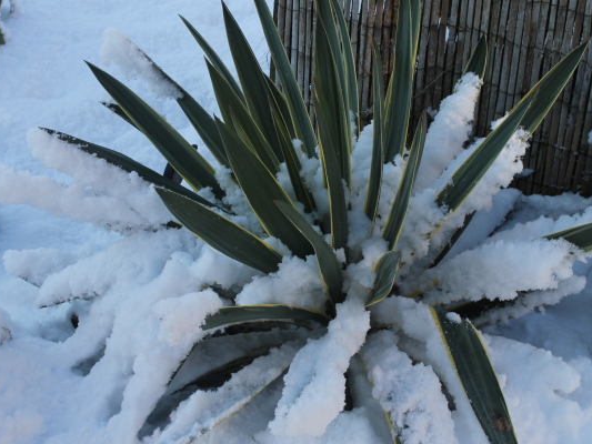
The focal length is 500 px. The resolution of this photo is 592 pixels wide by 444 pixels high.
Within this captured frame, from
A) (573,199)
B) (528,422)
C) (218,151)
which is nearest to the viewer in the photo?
(528,422)

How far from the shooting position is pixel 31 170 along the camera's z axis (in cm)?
238

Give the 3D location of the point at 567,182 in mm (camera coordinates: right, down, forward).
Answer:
(819, -119, 1522)

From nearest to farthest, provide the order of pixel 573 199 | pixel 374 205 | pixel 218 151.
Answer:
pixel 374 205 < pixel 218 151 < pixel 573 199

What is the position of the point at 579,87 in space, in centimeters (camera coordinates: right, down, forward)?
(79, -38, 141)

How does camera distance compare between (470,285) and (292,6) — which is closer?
(470,285)

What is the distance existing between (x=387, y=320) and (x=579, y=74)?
3.15ft

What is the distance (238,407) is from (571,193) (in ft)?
3.99

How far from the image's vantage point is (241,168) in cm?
86

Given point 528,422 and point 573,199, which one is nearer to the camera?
point 528,422

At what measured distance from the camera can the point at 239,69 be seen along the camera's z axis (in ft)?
3.60

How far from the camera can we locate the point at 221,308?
82 cm

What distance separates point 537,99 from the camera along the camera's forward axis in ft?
3.33

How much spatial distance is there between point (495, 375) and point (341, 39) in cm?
86

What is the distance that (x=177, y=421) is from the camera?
0.82m

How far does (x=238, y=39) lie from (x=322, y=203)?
1.34ft

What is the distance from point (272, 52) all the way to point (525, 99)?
569 millimetres

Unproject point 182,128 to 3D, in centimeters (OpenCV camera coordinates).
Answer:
(-60, -50, 264)

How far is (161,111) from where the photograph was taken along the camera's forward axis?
108 inches

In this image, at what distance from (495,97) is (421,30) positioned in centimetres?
31

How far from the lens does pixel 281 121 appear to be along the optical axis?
3.50ft

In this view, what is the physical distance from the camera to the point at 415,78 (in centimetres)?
166
